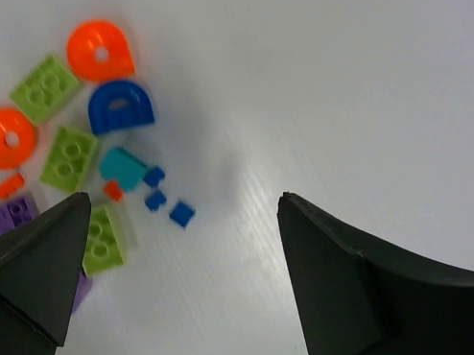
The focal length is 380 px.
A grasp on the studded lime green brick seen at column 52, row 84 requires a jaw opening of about 3.3 centimeters.
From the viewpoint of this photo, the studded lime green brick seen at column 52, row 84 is 28.6 centimeters away.
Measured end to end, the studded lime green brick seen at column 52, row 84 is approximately 4.7 centimeters.
